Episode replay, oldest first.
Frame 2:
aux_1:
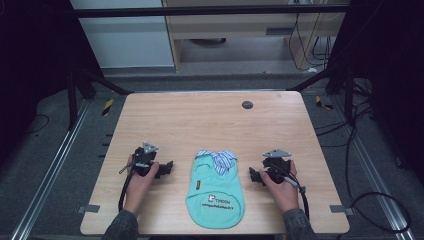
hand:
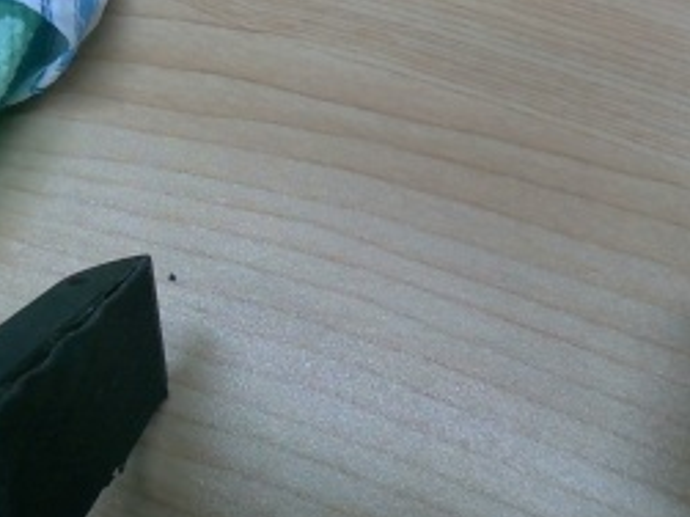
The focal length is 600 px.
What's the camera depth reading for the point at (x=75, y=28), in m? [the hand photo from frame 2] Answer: The camera is 0.122 meters from the point at (x=75, y=28).
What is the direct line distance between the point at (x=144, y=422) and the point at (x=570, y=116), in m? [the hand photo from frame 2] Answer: Estimated: 0.093 meters.
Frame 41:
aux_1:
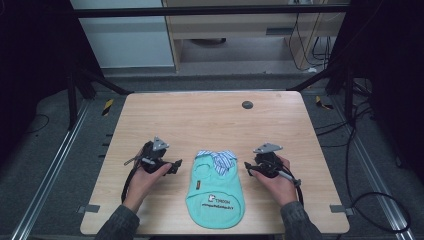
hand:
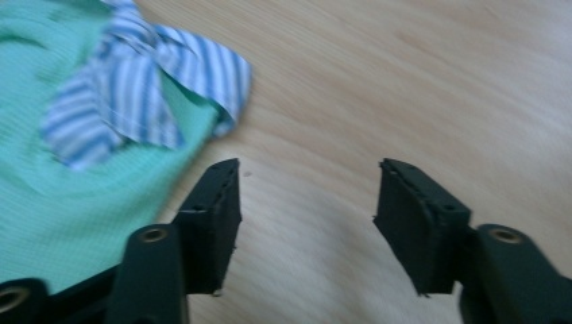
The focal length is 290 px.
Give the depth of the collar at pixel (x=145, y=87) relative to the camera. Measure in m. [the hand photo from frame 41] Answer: Roughly 0.131 meters from the viewpoint.
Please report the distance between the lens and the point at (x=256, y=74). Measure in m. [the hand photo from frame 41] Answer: The depth is 0.165 meters.
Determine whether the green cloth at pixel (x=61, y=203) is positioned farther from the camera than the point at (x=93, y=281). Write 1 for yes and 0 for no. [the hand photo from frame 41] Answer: 1
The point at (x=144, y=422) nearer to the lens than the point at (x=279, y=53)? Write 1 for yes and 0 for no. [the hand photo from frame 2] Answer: 1
